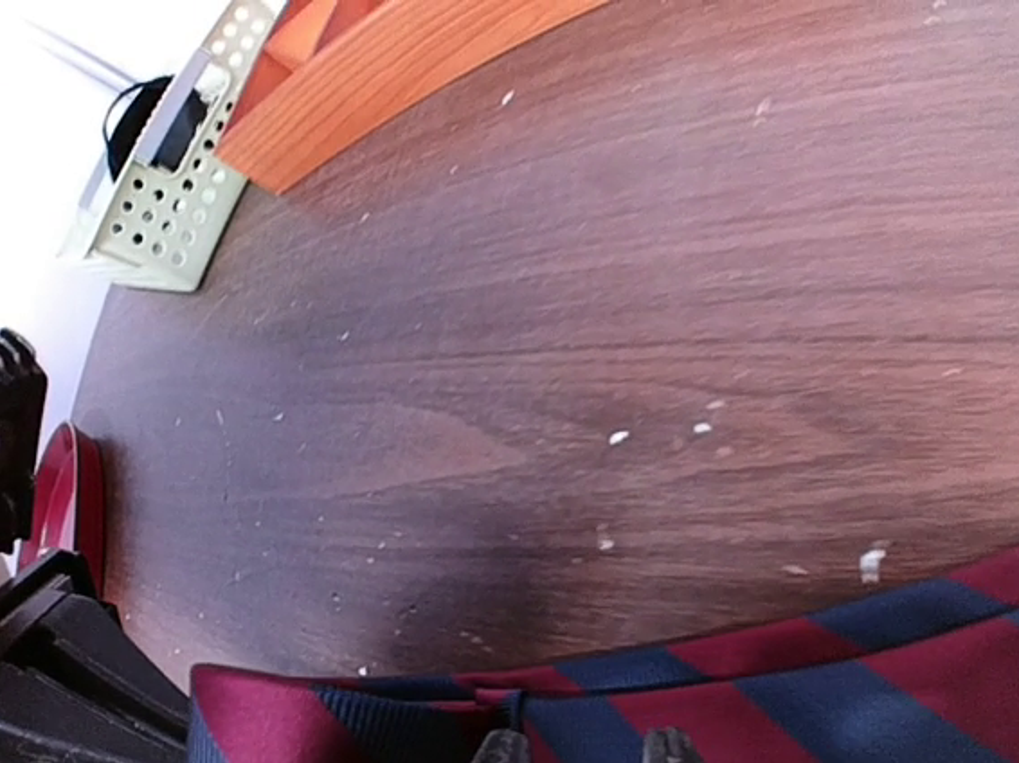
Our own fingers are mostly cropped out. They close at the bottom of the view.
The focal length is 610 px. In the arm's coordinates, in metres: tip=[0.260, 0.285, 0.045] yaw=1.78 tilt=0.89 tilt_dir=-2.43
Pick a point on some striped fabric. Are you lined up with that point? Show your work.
Striped fabric: pixel (953, 718)
Where the gripper would land if lowered straight down: (655, 731)
Error right in the picture ≈ 0.059 m
Error up in the picture ≈ 0.000 m
Picture right, in the arm's axes = (cos(yaw), sin(yaw)) = (cos(1.78), sin(1.78)) = (-0.208, 0.978)
Picture up, in the arm's axes = (-sin(yaw), cos(yaw)) = (-0.978, -0.208)
Move = error right × picture right + error up × picture up = 0.059 × (-0.208, 0.978) + 0.000 × (-0.978, -0.208) = (-0.012, 0.058) m
New position = tip + move = (0.260, 0.285) + (-0.012, 0.058) = (0.248, 0.343) m
Distance to move = √((-0.012)² + 0.058²) = 0.059 m
Lined up (within 0.02 m)? 0.059 ≥ 0.02, so no
